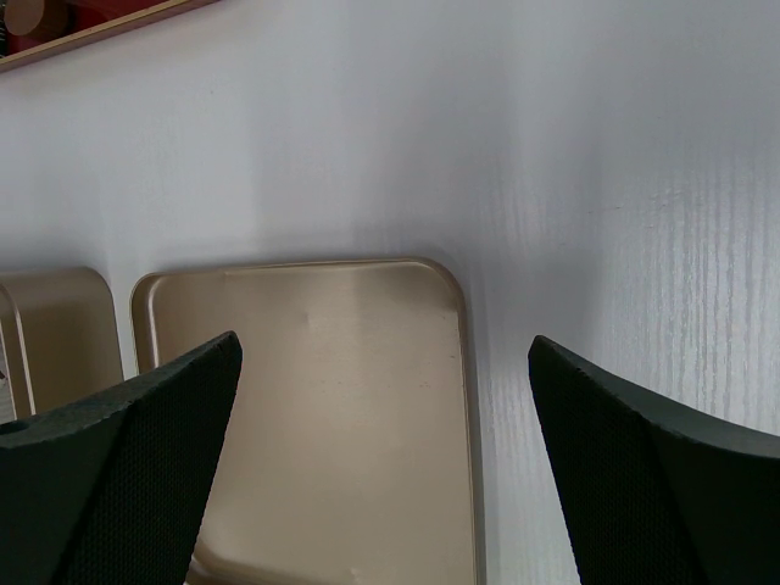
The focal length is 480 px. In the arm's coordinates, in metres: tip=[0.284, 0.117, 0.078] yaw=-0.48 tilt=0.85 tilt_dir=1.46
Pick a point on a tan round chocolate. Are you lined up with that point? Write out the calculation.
Tan round chocolate: at (33, 18)
Going straight down, the gripper lands at: (442, 319)
Gap right in the image: about -0.214 m
Gap up in the image: about 0.149 m
Image right, in the arm's axes = (cos(yaw), sin(yaw)) = (cos(-0.48), sin(-0.48)) = (0.887, -0.462)
Image up, in the arm's axes = (-sin(yaw), cos(yaw)) = (0.462, 0.887)
Move = gap right * image right + gap up * image up = -0.214 * (0.887, -0.462) + 0.149 * (0.462, 0.887) = (-0.121, 0.231) m
Target = tip + move = (0.284, 0.117) + (-0.121, 0.231) = (0.163, 0.348) m
Distance to move = sqrt((-0.121)^2 + 0.231^2) = 0.261 m
Lined up (within 0.02 m)? 0.261 >= 0.02, so no
